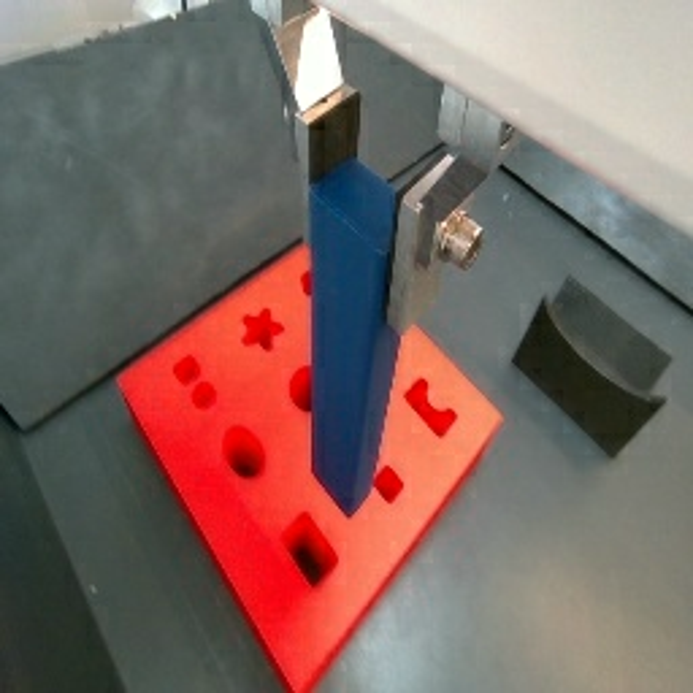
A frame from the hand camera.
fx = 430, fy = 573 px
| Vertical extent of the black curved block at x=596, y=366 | 0.063 metres |
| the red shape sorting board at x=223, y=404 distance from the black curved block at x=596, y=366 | 0.393 metres |
